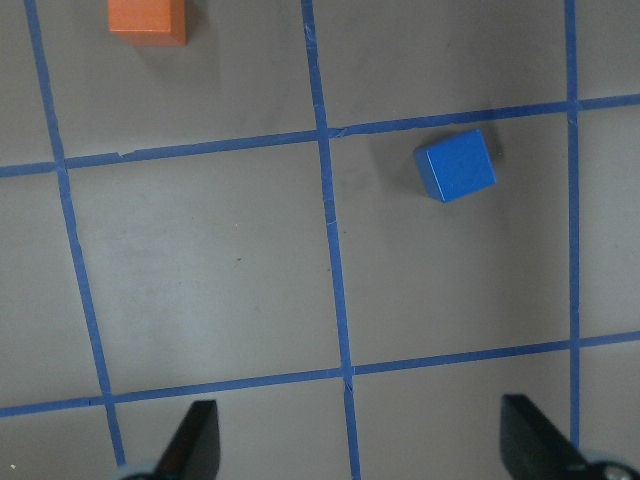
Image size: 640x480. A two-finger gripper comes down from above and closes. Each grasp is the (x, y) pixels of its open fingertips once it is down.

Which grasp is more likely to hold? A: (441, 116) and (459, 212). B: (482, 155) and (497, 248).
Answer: A

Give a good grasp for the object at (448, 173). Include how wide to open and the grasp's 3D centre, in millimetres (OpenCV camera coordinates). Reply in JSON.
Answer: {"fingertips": [[408, 182], [492, 148]], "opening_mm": 82, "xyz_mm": [117, -68, 423]}

